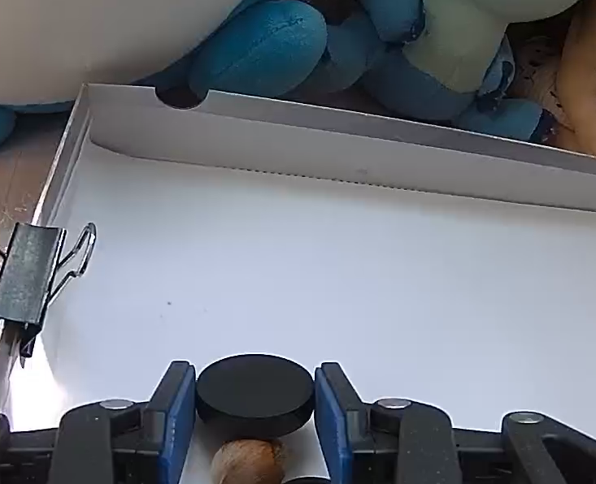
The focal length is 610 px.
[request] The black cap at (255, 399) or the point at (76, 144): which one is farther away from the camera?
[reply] It's the point at (76, 144).
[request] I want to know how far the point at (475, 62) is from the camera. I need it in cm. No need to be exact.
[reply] Roughly 28 cm from the viewpoint.
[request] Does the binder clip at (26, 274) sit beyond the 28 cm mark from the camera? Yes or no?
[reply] No.
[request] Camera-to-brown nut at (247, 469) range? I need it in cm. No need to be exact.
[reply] Estimated at 15 cm.
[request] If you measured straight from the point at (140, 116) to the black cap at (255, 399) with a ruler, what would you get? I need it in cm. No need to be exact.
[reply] That's roughly 12 cm.
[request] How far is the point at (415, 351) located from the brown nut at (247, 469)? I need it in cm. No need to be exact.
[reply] Best guess: 8 cm.
